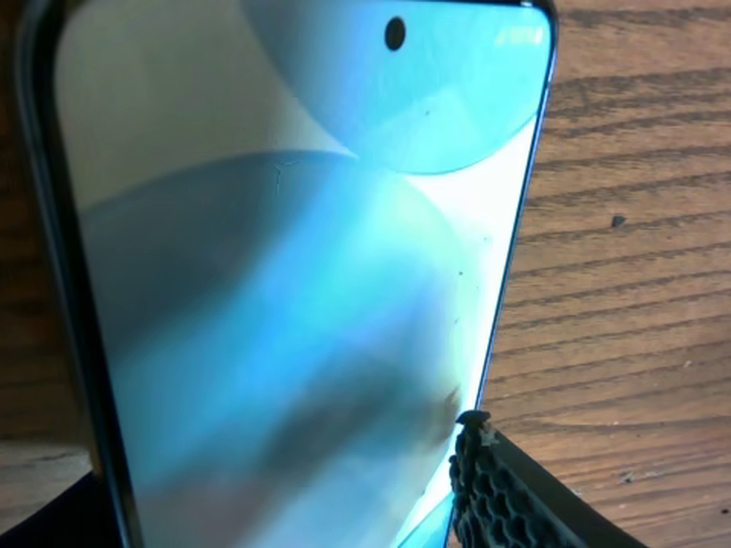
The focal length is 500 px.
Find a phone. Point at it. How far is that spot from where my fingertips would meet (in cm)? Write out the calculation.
Where the fingertips would meet: at (295, 450), depth ≈ 9.5 cm
Phone: at (279, 142), depth ≈ 6.4 cm
Ahead = object depth - fingertip depth = 6.4 - 9.5 = -3.1 cm
Right of the fingertips ≈ -0.2 cm
Down from the fingertips ≈ -5.1 cm
Distance = √(ahead² + right² + down²) = √((-3.1)² + (-0.2)² + (-5.1)²) = 6.0 cm
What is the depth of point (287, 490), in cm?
8.9
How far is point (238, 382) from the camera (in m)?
0.077
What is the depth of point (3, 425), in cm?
8.5
